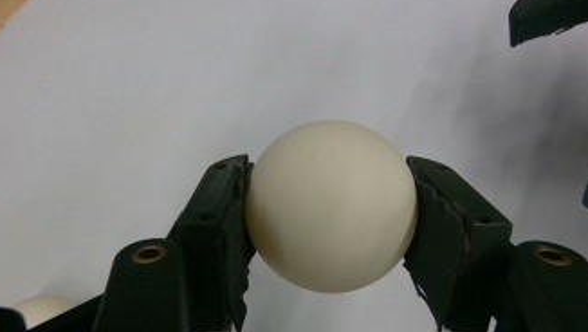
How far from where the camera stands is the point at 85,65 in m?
0.273

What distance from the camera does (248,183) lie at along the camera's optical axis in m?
0.096

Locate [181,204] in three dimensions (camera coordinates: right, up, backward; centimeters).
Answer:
(-6.4, -2.2, -22.2)

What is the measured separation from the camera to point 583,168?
0.222 metres

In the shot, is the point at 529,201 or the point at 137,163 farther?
the point at 137,163

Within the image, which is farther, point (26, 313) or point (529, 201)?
point (529, 201)

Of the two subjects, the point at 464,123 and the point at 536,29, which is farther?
the point at 464,123

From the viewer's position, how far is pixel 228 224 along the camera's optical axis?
0.257 feet

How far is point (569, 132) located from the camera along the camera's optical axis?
233 mm

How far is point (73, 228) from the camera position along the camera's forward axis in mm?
219

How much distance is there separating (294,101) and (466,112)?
106mm

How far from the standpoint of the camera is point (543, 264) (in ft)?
0.211

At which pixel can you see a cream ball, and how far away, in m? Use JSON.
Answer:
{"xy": [329, 206], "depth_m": 0.072}

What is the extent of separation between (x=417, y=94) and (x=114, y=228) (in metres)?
0.199

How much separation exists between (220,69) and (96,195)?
0.113 meters

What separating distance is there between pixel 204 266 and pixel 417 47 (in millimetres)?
239

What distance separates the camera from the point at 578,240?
20.3cm

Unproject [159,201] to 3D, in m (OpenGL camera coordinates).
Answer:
(-0.077, -0.020, -0.224)
